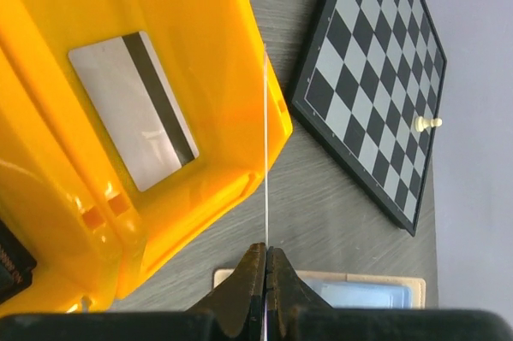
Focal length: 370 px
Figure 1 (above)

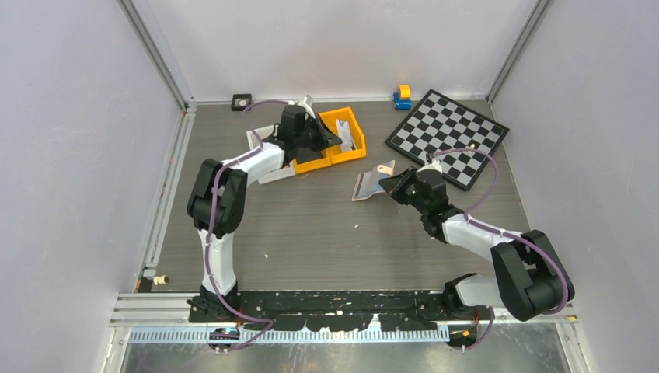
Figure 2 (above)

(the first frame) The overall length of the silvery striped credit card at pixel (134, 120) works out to 3 inches.
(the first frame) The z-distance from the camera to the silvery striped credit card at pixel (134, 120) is 9 inches.
